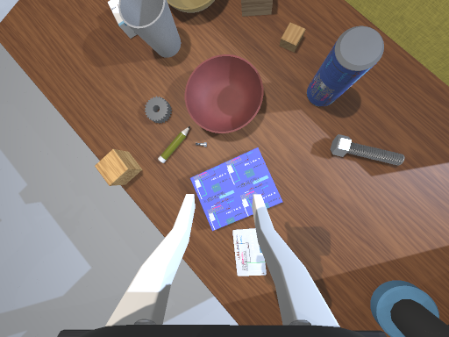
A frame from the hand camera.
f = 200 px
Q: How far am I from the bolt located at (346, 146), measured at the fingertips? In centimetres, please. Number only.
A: 29.7
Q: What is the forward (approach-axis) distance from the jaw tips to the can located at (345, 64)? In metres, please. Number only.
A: 0.176
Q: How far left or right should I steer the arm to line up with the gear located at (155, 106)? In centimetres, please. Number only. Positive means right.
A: -13.5
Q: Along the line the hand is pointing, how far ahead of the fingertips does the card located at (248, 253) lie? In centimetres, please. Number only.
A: 14.9
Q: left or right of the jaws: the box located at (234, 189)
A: right
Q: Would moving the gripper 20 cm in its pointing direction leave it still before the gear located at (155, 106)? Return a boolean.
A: True
